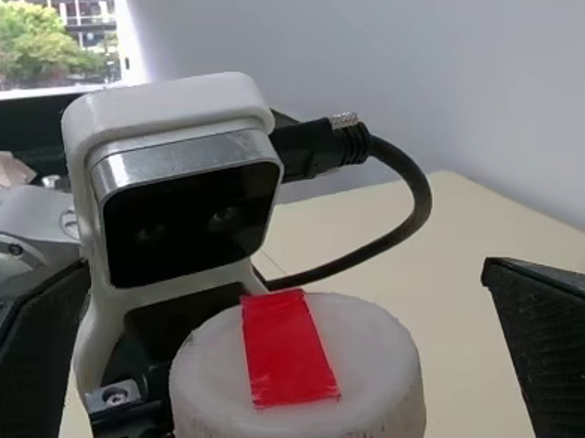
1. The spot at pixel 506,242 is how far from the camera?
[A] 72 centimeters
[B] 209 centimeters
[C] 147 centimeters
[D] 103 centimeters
[A]
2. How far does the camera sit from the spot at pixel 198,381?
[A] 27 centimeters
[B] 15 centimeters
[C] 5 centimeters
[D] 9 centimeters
[D]
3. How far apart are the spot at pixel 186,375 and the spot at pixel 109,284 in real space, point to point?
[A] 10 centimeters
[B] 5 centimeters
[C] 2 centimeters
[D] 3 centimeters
[B]
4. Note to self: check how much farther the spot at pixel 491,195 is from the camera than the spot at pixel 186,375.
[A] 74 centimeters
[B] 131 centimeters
[A]
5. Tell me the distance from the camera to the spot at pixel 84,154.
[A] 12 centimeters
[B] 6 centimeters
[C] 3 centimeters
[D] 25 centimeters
[A]
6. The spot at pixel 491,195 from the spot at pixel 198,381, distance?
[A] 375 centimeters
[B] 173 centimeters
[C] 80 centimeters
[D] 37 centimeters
[C]
